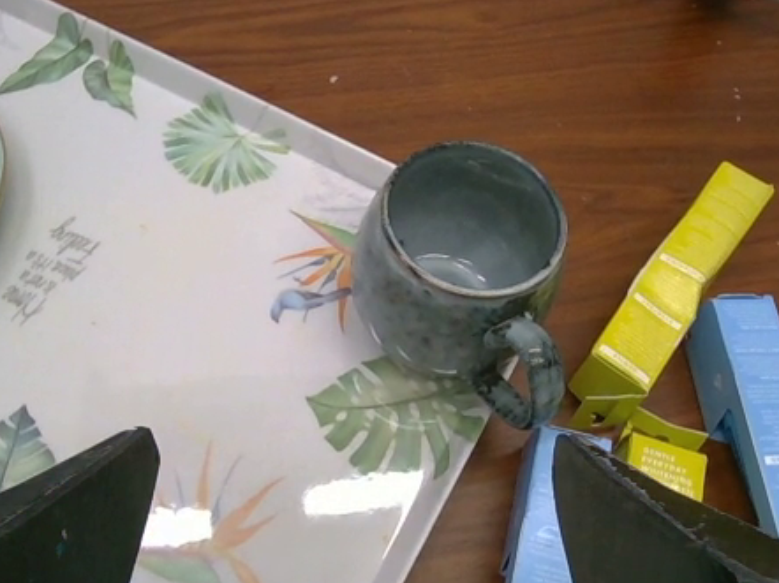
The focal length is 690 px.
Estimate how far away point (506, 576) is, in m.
0.29
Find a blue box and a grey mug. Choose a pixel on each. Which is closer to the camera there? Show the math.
Blue box: pixel (744, 374), depth: about 32.6 cm
Grey mug: pixel (459, 252), depth: about 36.2 cm
Compare the depths: 32.6 < 36.2
Answer: blue box
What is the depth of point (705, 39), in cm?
48.3
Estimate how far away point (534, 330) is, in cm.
27.8
